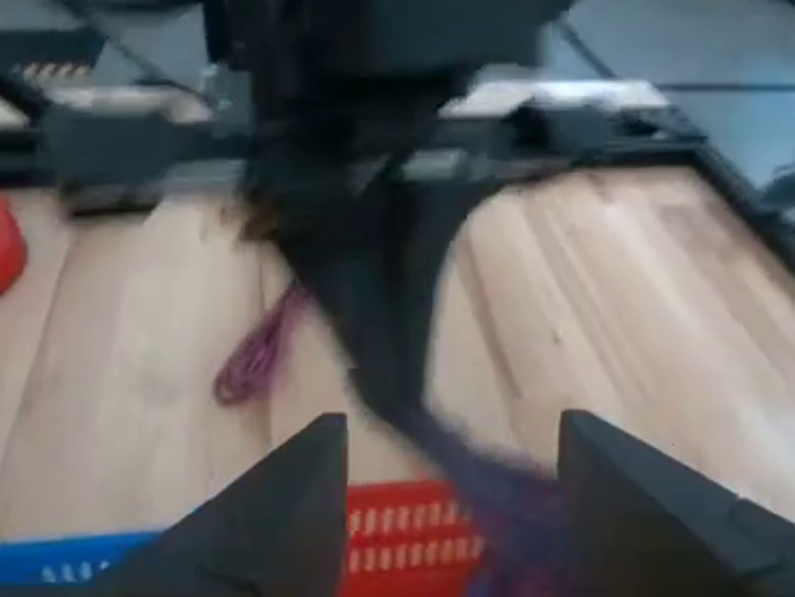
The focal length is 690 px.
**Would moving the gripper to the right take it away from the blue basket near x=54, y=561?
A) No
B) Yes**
B)

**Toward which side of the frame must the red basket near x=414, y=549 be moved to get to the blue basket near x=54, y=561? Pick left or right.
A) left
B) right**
A)

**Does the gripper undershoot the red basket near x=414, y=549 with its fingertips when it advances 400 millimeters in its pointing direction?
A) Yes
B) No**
B)

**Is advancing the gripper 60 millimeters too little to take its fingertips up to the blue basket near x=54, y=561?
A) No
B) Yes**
B)

